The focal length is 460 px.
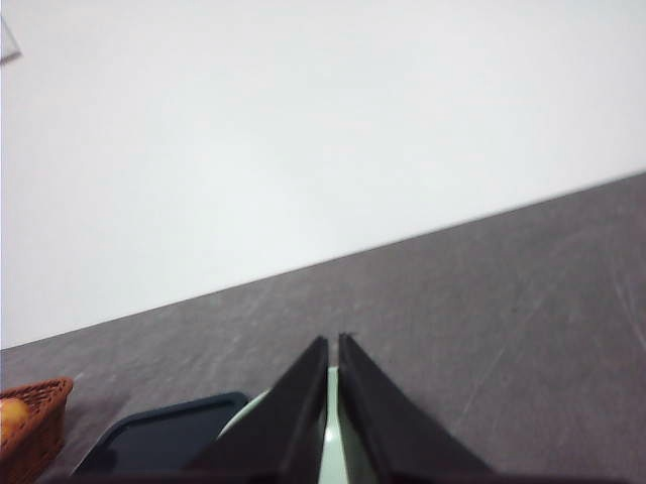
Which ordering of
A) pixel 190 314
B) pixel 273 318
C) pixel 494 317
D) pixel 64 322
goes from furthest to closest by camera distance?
pixel 64 322, pixel 190 314, pixel 273 318, pixel 494 317

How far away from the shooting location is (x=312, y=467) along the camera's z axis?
0.090 meters

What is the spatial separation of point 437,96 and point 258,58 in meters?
0.265

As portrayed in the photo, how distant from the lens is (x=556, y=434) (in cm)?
30.3

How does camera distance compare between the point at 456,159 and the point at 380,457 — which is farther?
the point at 456,159

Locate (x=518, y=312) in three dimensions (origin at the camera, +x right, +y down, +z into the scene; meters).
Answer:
(0.182, 0.070, 0.447)

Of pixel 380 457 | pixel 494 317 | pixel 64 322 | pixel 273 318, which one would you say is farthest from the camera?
pixel 64 322

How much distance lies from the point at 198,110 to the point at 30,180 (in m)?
0.327

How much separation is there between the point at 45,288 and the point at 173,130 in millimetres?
404

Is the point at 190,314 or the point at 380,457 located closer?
the point at 380,457

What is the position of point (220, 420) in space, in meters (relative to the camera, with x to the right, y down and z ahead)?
(-0.105, 0.171, 0.434)

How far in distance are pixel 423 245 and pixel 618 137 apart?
1.035ft

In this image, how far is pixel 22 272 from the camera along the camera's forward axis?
2.754 ft

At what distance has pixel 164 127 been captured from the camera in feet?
2.359

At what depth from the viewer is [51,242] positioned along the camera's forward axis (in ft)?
2.664

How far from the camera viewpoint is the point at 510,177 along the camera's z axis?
0.694 m

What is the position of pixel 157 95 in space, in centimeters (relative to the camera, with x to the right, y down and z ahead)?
(-26.6, -22.3, 70.2)

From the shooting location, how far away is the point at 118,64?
69.1 cm

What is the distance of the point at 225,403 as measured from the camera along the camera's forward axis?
0.457 metres

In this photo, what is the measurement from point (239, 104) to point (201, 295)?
344 mm

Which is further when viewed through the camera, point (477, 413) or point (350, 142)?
point (350, 142)

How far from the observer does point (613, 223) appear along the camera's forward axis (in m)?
0.554

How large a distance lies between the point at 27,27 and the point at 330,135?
483mm
